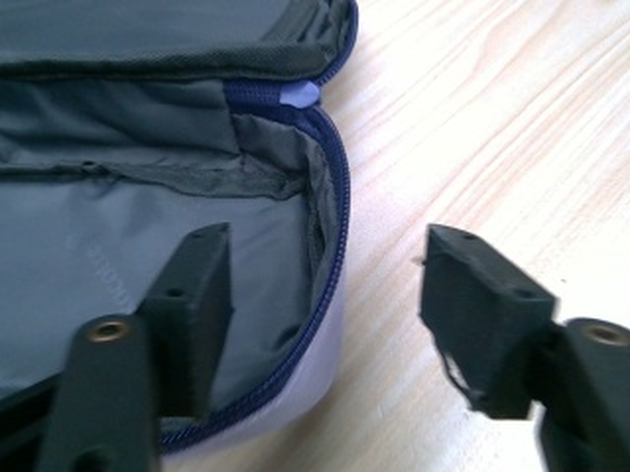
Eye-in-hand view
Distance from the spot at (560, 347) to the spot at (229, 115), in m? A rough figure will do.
0.14
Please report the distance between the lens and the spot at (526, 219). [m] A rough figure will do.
0.17
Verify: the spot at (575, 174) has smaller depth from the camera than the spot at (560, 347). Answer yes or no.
No
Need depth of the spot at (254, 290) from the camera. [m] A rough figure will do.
0.15
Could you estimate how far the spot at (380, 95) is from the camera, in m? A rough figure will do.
0.19
